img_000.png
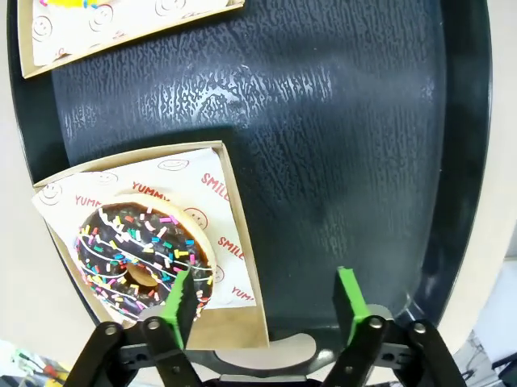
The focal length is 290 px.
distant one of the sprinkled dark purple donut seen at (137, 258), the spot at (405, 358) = sprinkled dark purple donut seen at (137, 258)
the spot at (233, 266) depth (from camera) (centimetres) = 16.3
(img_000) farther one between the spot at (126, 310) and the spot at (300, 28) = spot at (126, 310)
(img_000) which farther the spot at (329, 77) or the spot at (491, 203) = spot at (491, 203)
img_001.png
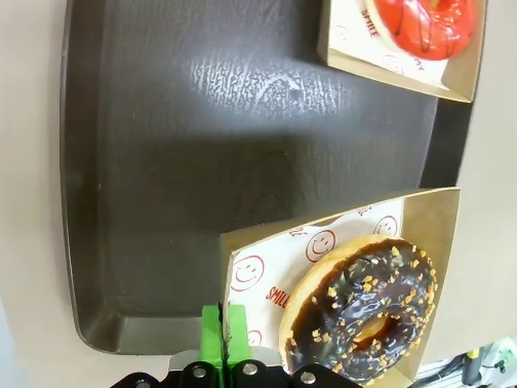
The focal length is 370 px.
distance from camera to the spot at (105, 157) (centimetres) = 22.6
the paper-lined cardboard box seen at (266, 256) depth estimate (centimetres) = 15.6
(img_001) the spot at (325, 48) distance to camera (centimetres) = 21.0
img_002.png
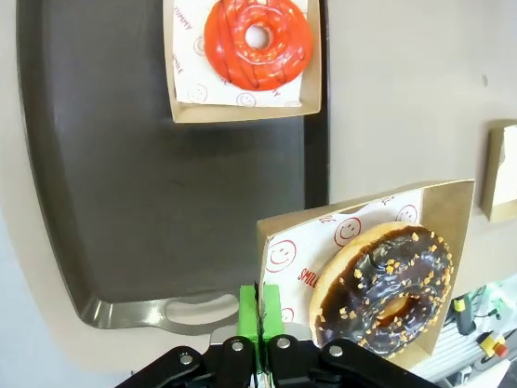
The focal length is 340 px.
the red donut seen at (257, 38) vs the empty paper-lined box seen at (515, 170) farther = empty paper-lined box
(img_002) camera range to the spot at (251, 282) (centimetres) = 38.0
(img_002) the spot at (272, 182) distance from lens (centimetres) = 34.6
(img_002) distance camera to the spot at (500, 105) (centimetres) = 39.2
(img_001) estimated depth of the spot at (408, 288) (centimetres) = 16.3
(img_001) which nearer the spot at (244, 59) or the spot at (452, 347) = spot at (244, 59)
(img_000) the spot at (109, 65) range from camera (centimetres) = 14.5
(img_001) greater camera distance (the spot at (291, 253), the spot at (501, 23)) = spot at (501, 23)
